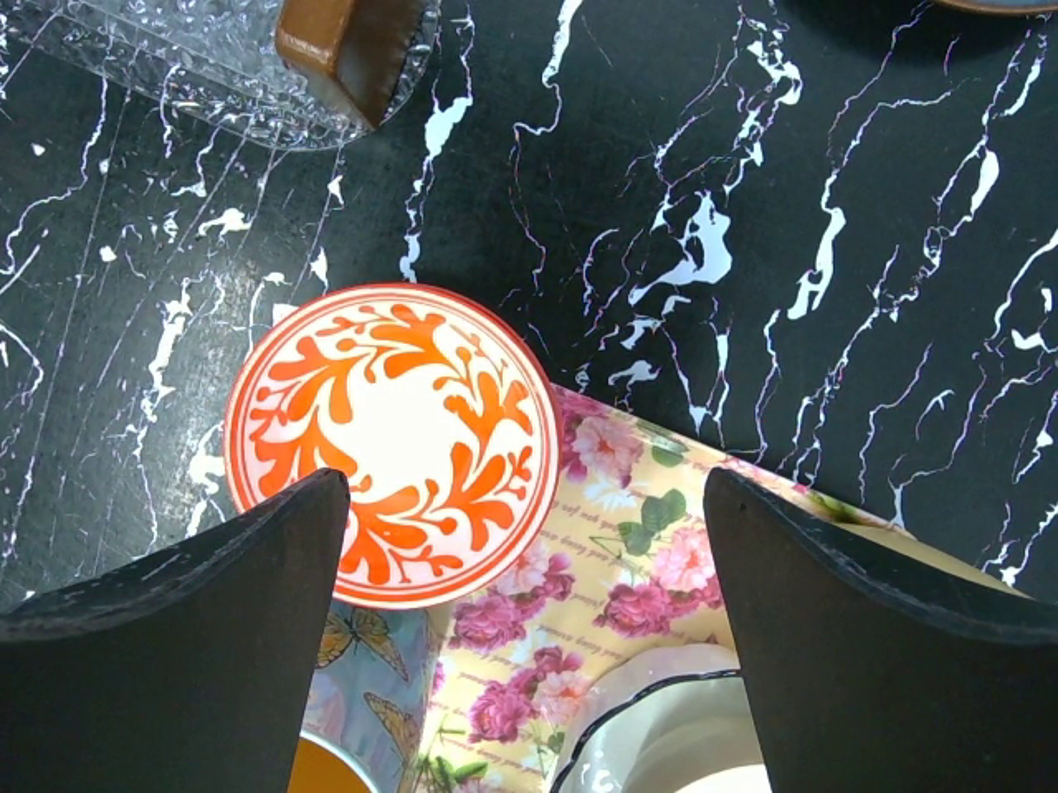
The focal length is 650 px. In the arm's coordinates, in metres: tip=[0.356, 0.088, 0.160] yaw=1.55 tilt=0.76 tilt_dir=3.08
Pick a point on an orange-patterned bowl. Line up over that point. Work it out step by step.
Orange-patterned bowl: at (399, 387)
Where the gripper would land: (520, 426)
Error right in the image ≈ -0.048 m
Error up in the image ≈ 0.013 m
Image right, in the arm's axes = (cos(yaw), sin(yaw)) = (cos(1.55), sin(1.55)) = (0.021, 1.000)
Image up, in the arm's axes = (-sin(yaw), cos(yaw)) = (-1.000, 0.021)
Move = error right × image right + error up × image up = -0.048 × (0.021, 1.000) + 0.013 × (-1.000, 0.021) = (-0.014, -0.048) m
Target = tip + move = (0.356, 0.088) + (-0.014, -0.048) = (0.342, 0.040) m
Distance to move = √((-0.014)² + (-0.048)²) = 0.050 m
Already lined up (within 0.02 m)? 0.050 ≥ 0.02, so no
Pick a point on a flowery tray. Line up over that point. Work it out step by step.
Flowery tray: at (615, 582)
Where the gripper would land: (520, 426)
Error right in the image ≈ 0.045 m
Error up in the image ≈ -0.084 m
Image right, in the arm's axes = (cos(yaw), sin(yaw)) = (cos(1.55), sin(1.55)) = (0.021, 1.000)
Image up, in the arm's axes = (-sin(yaw), cos(yaw)) = (-1.000, 0.021)
Move = error right × image right + error up × image up = 0.045 × (0.021, 1.000) + (-0.084) × (-1.000, 0.021) = (0.085, 0.043) m
Target = tip + move = (0.356, 0.088) + (0.085, 0.043) = (0.441, 0.131) m
Distance to move = √(0.085² + 0.043²) = 0.095 m
Already lined up (within 0.02 m)? 0.095 ≥ 0.02, so no
